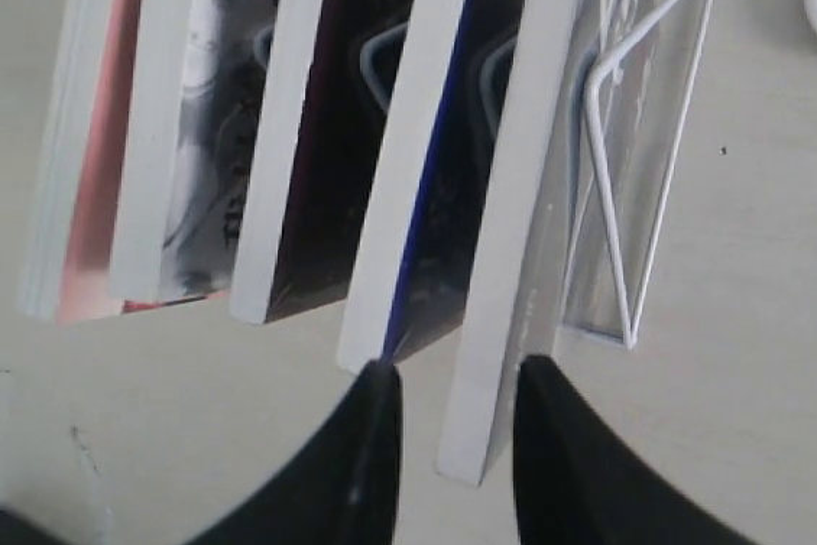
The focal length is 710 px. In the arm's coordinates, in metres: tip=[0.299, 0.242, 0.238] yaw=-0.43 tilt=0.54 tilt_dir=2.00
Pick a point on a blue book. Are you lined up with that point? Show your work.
Blue book: at (407, 192)
Going straight down, the gripper lands at: (663, 286)
Offset right in the image ≈ -0.029 m
Offset up in the image ≈ 0.037 m
Image right, in the arm's axes = (cos(yaw), sin(yaw)) = (cos(-0.43), sin(-0.43)) = (0.909, -0.417)
Image up, in the arm's axes = (-sin(yaw), cos(yaw)) = (0.417, 0.909)
Move = offset right × image right + offset up × image up = -0.029 × (0.909, -0.417) + 0.037 × (0.417, 0.909) = (-0.011, 0.046) m
Goal = tip + move = (0.299, 0.242) + (-0.011, 0.046) = (0.288, 0.288) m
Distance to move = √((-0.011)² + 0.046²) = 0.047 m
Lined up (within 0.02 m)? 0.047 ≥ 0.02, so no
